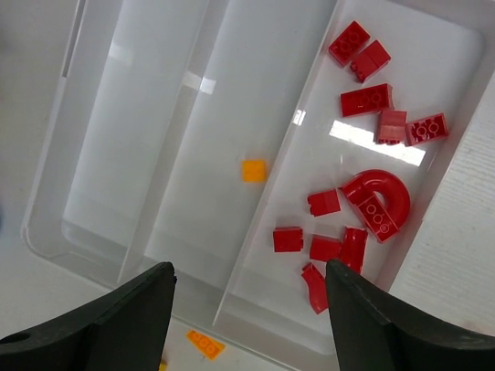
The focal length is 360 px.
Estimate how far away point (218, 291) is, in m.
0.30
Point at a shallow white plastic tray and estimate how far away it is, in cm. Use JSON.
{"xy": [180, 89], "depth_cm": 27.4}
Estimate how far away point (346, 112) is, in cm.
25.2
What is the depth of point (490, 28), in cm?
22.4
